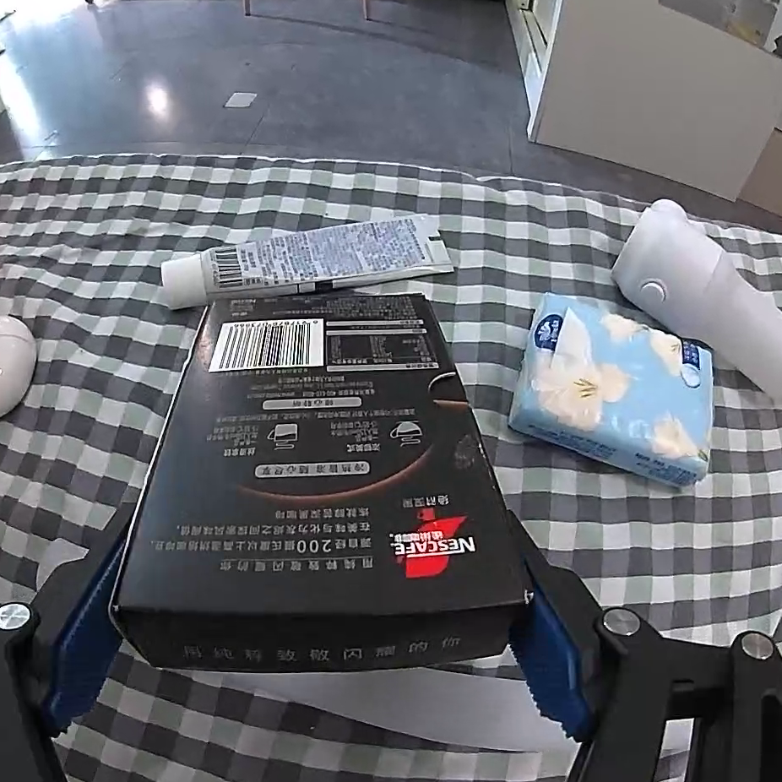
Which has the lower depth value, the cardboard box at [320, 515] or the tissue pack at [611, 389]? cardboard box
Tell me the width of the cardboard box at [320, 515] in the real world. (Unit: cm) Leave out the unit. 7.3
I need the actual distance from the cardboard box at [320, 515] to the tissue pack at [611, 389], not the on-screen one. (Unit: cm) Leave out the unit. 11.3
